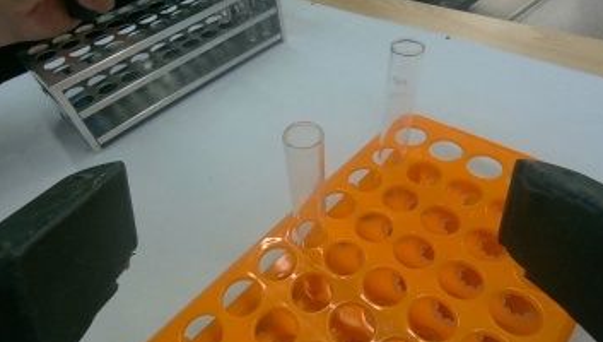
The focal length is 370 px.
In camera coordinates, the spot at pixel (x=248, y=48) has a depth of sixteen inches.
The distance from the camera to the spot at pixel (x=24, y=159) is fourteen inches.
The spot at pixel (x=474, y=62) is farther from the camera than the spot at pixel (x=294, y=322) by eight inches.
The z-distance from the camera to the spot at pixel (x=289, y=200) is ten inches.
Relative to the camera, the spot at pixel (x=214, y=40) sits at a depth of fifteen inches.
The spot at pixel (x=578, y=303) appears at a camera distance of three inches.
